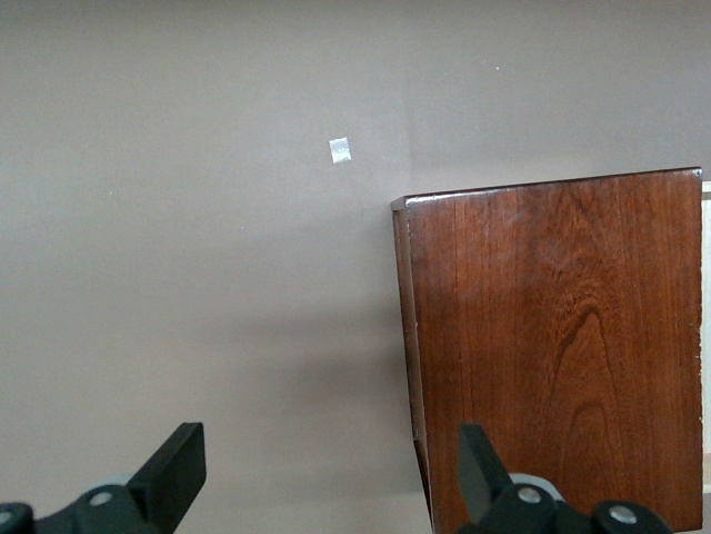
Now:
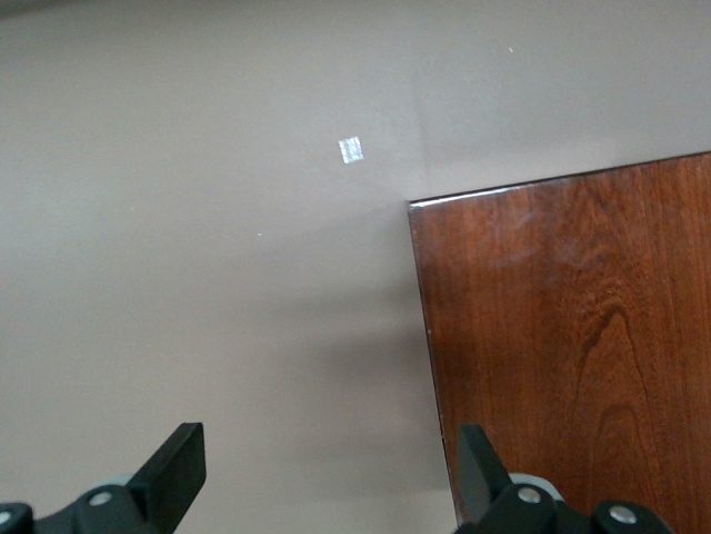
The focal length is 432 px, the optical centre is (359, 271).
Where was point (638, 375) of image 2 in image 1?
[608, 373]
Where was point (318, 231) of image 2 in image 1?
[302, 228]
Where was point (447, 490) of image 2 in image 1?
[418, 492]
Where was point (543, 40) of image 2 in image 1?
[527, 62]
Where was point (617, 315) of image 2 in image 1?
[592, 315]
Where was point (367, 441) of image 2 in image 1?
[338, 441]
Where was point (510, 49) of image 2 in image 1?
[497, 67]
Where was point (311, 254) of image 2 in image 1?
[294, 250]
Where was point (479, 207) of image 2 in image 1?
[471, 205]
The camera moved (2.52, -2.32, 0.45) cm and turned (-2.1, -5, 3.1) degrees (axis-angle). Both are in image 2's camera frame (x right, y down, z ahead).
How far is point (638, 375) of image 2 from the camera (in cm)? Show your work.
Same point in image 1: (608, 373)
Lens distortion: small
Corrected for the turn = (608, 373) rotated by (2.1, 5, -3.1) degrees = (664, 346)
Shift in y = 346 - 375 = -29 px
Pixels from centre = 346 - 271 = 75 px
Depth = (focal length × move down - pixels from centre × move ahead) / shift = (432 × (-2.32) - 75 × 0.45) / (-29) = (-1002.24 - 33.75) / (-29) = -1035.99 / (-29) = 35.7 cm
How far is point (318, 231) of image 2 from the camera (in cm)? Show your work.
Same point in image 1: (302, 228)
Lens distortion: small
Corrected for the turn = (302, 228) rotated by (2.1, 5, -3.1) degrees = (337, 214)
Shift in x = 337 - 318 = 19 px
Pixels from centre = 337 - 359 = -22 px
Depth = (focal length × move right - pixels from centre × move ahead) / shift = (432 × 2.52 - (-22) × 0.45) / 19 = (1088.64 - (-9.9)) / 19 = 1098.54 / 19 = 57.8 cm
